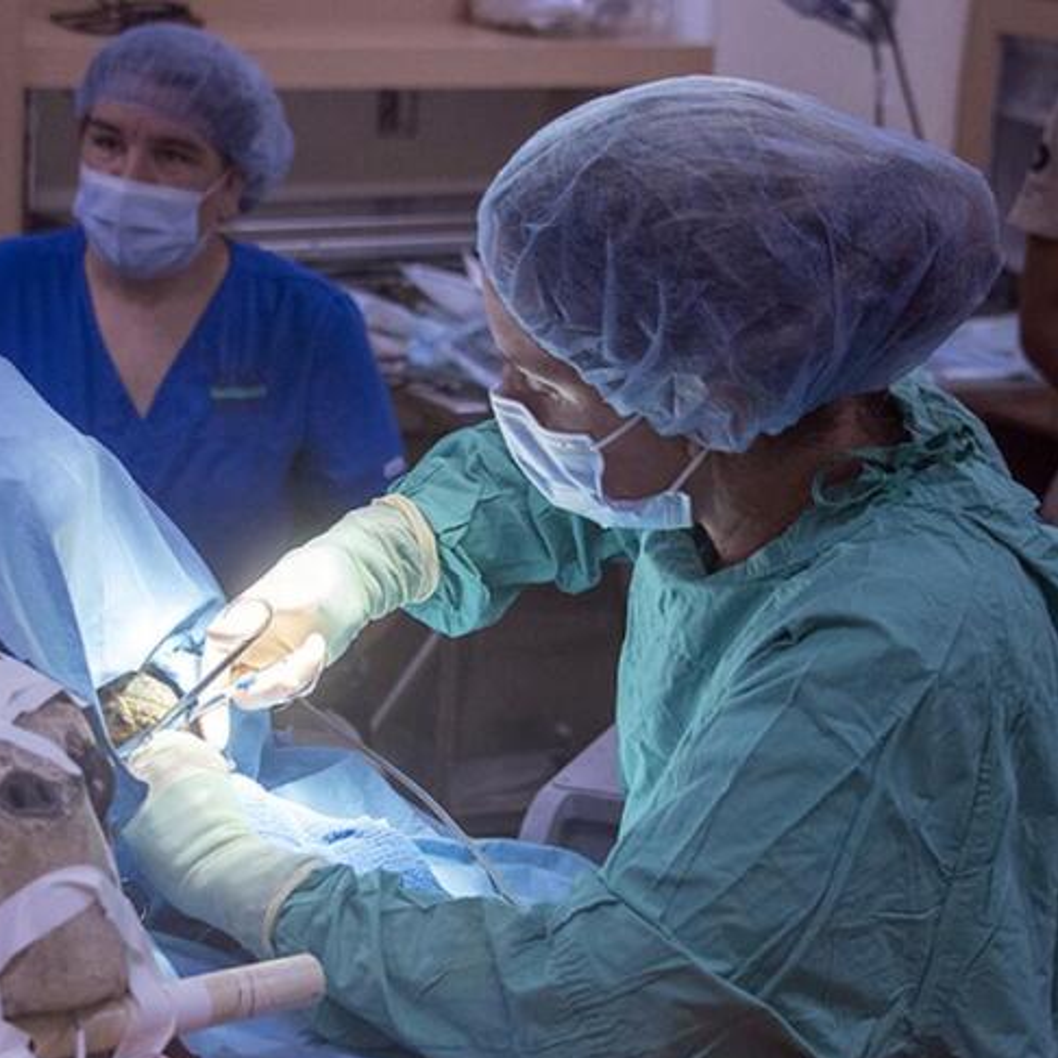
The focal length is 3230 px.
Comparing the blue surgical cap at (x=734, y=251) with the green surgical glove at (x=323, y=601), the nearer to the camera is the blue surgical cap.
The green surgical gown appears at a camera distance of 1.61 metres.
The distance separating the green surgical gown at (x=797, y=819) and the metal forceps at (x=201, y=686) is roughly 0.42 metres.
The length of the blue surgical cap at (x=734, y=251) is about 0.27 metres.
